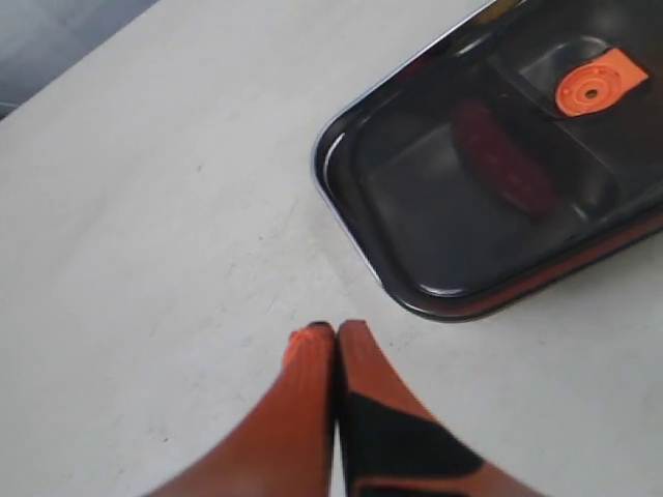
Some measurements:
Prompt: please estimate depth for the spot at pixel <218, 72>
Roughly is fine.
Response: It's 473 mm away.

Prompt: Which is farther away in this picture, the spot at pixel <624, 22> or the spot at pixel <264, 216>?
Response: The spot at pixel <264, 216>, by depth.

Prompt: Give me the range from the camera to the spot at pixel <133, 235>. Roughly is fine.
Response: Somewhere near 428 mm.

